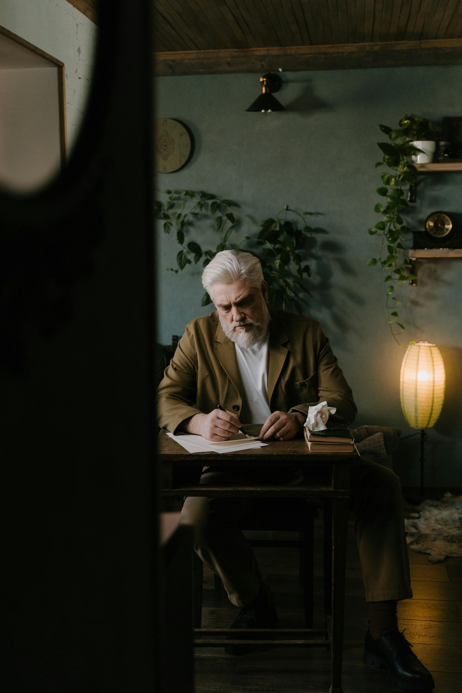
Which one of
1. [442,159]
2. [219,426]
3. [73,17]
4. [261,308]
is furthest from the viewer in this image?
[442,159]

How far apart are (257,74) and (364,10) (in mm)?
934

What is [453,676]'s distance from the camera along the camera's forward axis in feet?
6.15

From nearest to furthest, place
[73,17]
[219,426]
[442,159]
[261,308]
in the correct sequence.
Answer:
[219,426], [261,308], [73,17], [442,159]

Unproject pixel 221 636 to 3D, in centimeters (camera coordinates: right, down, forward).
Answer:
(-3, 96, 185)

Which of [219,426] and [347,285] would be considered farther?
[347,285]

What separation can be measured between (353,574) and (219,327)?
1.35 meters

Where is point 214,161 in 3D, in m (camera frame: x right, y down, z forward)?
(-0.11, -1.27, 3.85)

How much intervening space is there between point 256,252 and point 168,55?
140 cm

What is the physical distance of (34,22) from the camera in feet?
8.43

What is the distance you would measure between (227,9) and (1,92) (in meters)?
2.72

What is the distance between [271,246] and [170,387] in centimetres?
170

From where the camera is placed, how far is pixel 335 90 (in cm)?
366

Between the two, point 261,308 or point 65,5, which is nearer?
point 261,308

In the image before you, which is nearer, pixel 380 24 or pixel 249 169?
pixel 380 24

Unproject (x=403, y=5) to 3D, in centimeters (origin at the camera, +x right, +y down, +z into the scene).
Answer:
(90, -178, 292)

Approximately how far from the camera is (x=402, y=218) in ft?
11.8

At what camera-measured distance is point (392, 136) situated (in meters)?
3.45

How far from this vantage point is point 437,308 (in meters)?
3.71

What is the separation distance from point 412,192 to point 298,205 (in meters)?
0.73

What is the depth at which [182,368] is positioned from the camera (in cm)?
231

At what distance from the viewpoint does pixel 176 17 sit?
309cm

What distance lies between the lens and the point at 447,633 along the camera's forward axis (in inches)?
83.9
